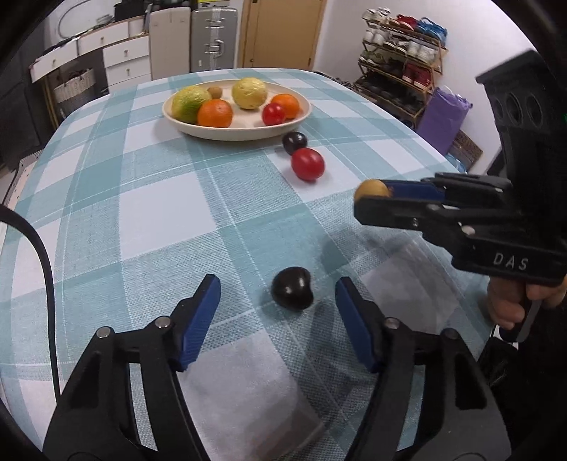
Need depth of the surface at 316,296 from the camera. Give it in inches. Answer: Roughly 5.2 inches
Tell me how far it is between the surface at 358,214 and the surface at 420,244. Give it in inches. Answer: Roughly 3.8 inches
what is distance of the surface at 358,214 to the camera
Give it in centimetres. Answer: Roughly 12.8 centimetres
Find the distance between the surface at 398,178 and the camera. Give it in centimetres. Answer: Roughly 23.2 centimetres
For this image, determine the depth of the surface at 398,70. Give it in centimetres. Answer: Roughly 115.0 centimetres
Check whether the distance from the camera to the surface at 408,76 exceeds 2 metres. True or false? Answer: False
